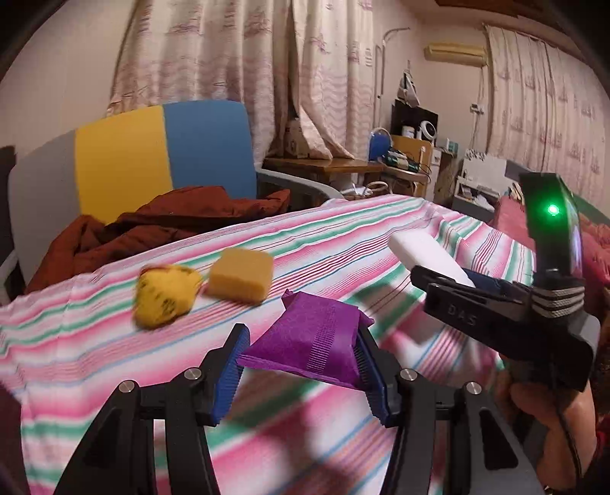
Suppose you stand behind the camera facing the same way. Which shoulder, right or left, is the yellow plush toy closer to?
left

A lid slides in horizontally and hides the yellow plush toy only after hiding the purple cloth pouch. From which side of the image does it enter: left or right?
right

